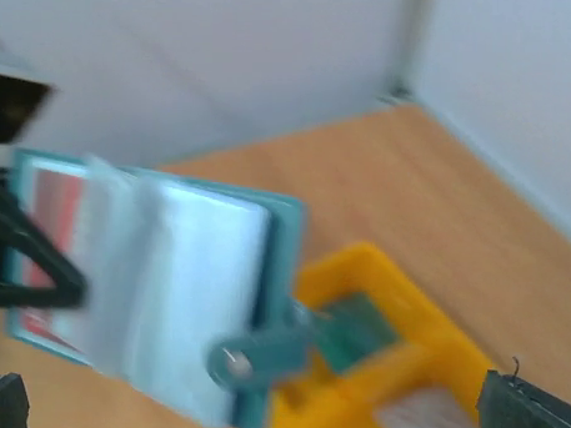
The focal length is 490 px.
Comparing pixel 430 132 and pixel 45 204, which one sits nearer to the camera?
pixel 45 204

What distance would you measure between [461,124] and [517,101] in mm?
117

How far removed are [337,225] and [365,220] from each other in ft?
0.12

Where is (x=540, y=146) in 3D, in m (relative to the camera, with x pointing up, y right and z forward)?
(0.087, 0.328, 0.660)

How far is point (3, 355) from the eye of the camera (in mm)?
475

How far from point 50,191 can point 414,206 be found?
50.8 centimetres

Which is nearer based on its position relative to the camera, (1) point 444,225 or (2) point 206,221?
(2) point 206,221

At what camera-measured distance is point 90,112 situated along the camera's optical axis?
0.68 meters

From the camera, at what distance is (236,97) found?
76.7 cm

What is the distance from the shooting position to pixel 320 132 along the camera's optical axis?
0.76 metres

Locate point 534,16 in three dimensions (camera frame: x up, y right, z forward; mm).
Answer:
(238, 298, 618)

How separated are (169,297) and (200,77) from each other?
1.864ft

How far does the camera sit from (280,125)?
2.758 feet

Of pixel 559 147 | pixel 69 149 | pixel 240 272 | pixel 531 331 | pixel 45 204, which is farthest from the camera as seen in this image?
pixel 69 149

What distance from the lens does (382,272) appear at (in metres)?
0.49

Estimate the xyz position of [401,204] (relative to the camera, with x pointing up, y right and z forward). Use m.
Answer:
(0.013, 0.150, 0.655)

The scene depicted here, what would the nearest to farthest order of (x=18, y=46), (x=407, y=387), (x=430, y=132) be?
(x=407, y=387) < (x=18, y=46) < (x=430, y=132)

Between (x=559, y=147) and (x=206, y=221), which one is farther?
(x=559, y=147)

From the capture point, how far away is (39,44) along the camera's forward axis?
587mm

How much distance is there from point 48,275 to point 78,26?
18.78 inches

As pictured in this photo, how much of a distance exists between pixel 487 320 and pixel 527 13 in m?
0.38

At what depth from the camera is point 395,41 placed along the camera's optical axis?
82.7 cm

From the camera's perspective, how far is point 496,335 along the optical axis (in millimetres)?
522
